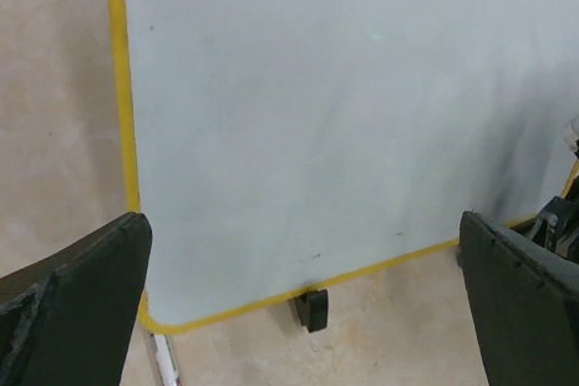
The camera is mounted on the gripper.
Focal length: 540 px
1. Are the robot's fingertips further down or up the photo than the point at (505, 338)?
up
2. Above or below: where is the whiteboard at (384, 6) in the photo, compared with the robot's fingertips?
above
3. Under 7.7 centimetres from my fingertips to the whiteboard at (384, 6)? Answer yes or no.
no
